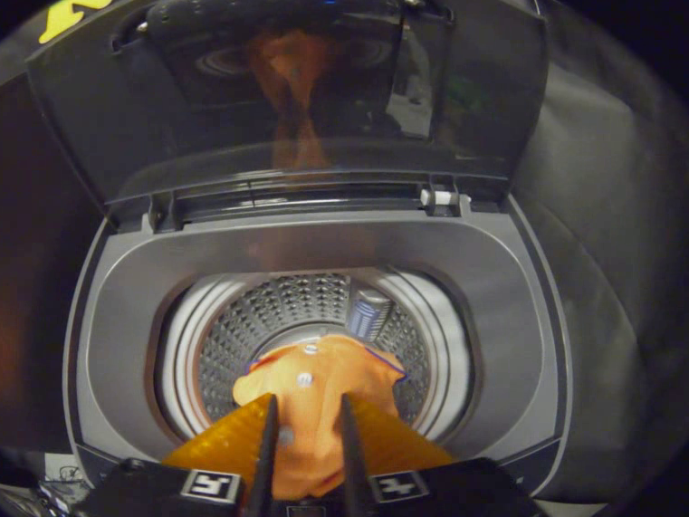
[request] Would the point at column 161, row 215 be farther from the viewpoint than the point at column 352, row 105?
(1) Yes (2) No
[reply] 1
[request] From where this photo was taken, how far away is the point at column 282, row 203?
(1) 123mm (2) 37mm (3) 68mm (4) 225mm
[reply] 4
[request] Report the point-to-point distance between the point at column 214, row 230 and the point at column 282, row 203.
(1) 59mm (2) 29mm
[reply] 1
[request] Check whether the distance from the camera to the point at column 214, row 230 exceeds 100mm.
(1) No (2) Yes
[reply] 2
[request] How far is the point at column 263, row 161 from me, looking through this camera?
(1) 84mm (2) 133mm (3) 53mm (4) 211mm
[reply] 4
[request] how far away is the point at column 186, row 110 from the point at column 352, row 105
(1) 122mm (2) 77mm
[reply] 1
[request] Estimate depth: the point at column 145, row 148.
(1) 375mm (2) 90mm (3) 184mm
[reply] 3
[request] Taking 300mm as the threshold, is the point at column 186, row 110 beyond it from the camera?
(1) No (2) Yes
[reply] 1
